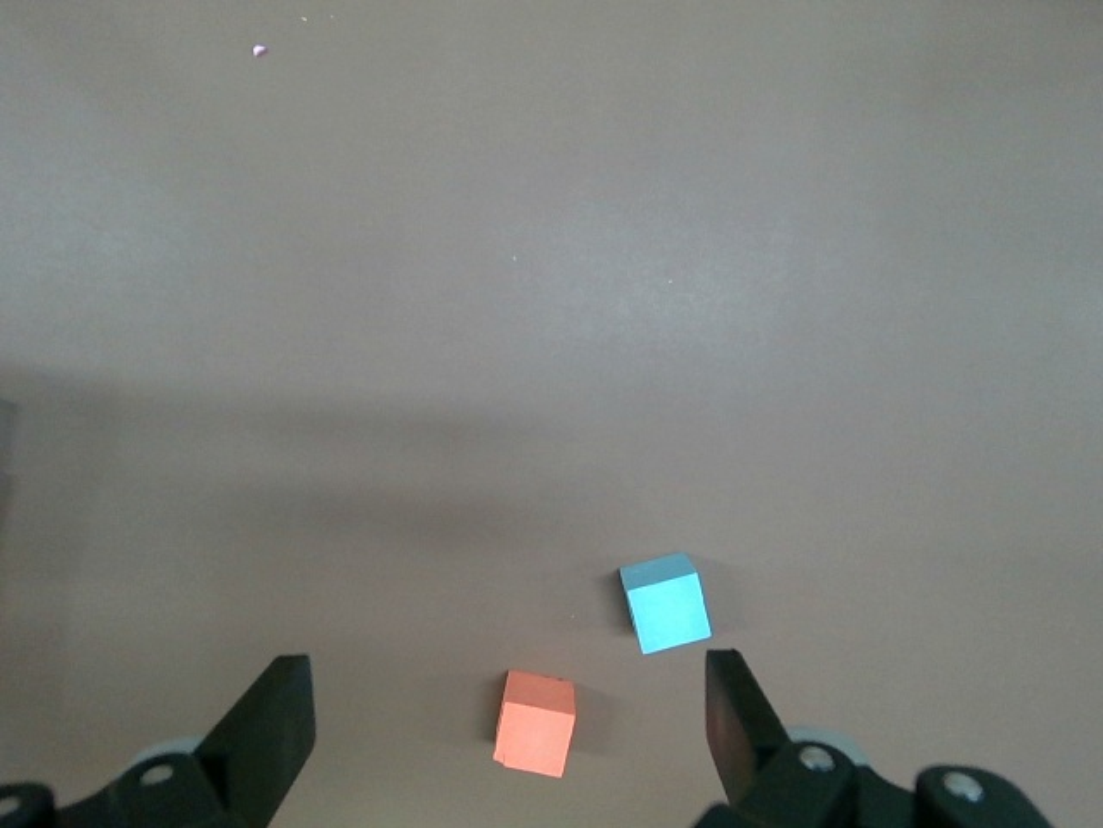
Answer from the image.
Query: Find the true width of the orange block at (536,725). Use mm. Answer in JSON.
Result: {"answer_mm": 65}
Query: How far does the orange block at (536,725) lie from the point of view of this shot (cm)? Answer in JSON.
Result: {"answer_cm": 57.0}
